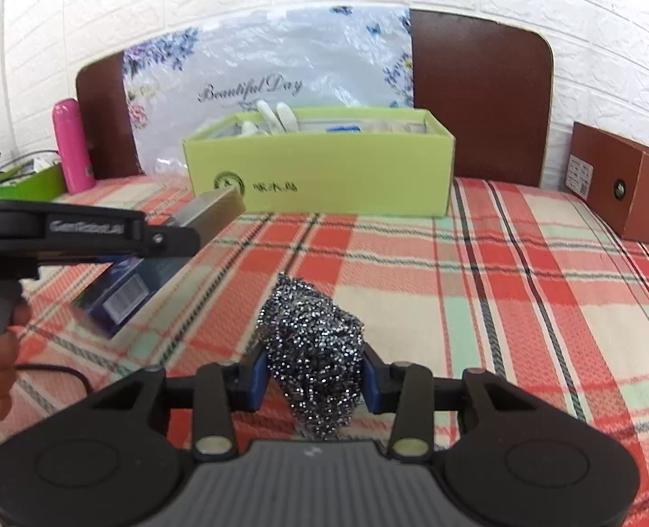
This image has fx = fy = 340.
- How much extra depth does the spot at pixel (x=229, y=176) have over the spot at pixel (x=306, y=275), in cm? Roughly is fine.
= 7
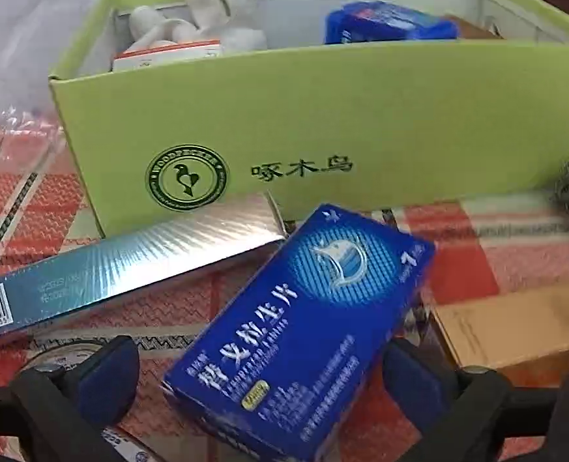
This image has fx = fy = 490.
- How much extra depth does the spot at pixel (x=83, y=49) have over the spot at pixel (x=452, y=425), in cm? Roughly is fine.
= 13
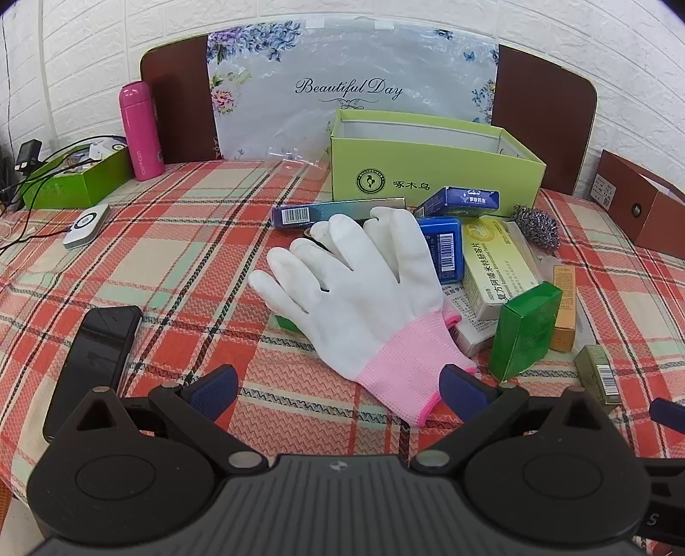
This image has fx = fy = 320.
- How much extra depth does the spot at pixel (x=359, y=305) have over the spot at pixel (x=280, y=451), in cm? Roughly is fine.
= 4
